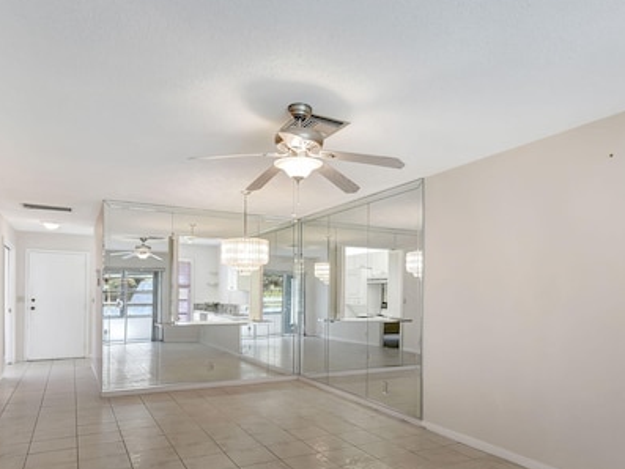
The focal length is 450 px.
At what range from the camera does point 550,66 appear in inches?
93.0

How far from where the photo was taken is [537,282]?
3349 mm

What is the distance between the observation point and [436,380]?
4174mm

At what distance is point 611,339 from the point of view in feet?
9.36

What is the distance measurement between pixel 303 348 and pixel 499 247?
149 inches

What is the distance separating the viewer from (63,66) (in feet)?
7.90

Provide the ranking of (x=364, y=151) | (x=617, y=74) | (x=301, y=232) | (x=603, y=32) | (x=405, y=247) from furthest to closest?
1. (x=301, y=232)
2. (x=405, y=247)
3. (x=364, y=151)
4. (x=617, y=74)
5. (x=603, y=32)

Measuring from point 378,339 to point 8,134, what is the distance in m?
3.99

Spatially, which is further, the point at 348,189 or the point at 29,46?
the point at 348,189

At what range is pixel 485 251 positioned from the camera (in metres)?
3.81

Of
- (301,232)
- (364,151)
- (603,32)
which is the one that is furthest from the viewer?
(301,232)

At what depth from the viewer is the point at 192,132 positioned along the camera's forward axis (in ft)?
10.9

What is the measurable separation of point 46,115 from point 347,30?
213 centimetres

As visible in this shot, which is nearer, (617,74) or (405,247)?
(617,74)

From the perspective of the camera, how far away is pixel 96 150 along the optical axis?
3758mm

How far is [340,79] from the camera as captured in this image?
2490 millimetres

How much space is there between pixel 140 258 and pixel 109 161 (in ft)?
8.36

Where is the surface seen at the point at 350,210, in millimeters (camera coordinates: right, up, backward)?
(482, 286, -5780)

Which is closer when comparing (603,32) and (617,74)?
(603,32)

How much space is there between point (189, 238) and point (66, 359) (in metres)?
3.99

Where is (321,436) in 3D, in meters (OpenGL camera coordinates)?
(0.09, -1.84, -3.96)

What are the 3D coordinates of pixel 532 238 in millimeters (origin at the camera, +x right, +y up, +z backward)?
(1669, -42, -3420)

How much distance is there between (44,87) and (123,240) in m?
3.60
